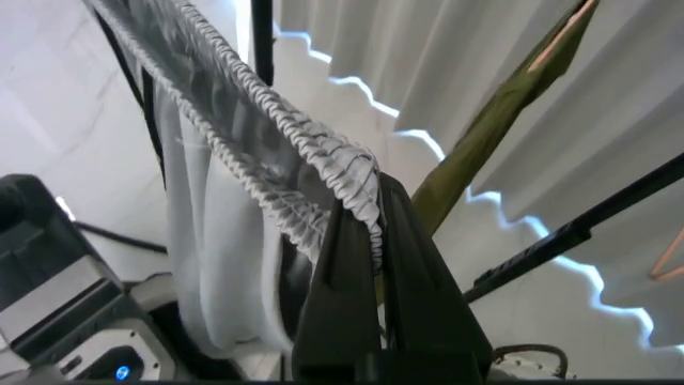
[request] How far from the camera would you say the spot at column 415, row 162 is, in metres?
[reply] 1.44
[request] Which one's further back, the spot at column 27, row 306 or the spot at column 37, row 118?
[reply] spot at column 37, row 118
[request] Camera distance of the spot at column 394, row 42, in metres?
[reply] 1.33
